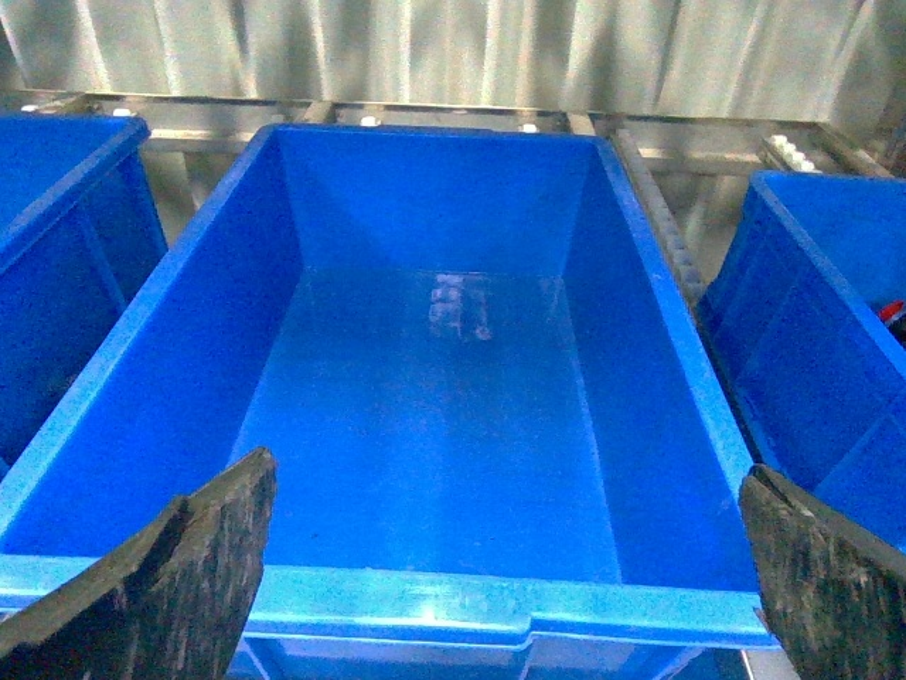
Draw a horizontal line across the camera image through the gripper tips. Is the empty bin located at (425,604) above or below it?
below
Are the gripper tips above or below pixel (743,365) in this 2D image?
below
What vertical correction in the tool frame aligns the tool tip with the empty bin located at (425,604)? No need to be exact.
11 cm down
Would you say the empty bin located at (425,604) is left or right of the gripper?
left
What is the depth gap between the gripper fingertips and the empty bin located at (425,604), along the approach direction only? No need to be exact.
5 cm
